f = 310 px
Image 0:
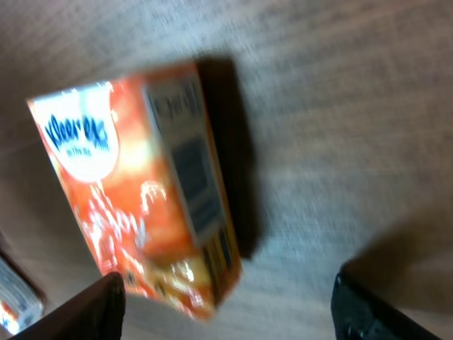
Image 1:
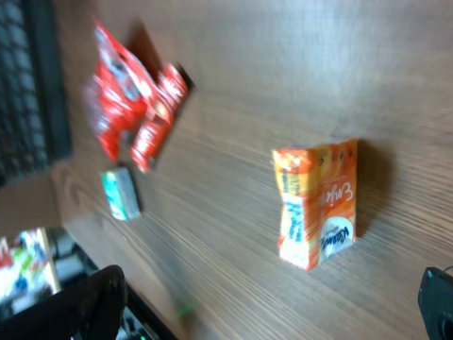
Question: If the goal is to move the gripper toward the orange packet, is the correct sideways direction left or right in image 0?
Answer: Left

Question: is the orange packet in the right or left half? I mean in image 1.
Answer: Right

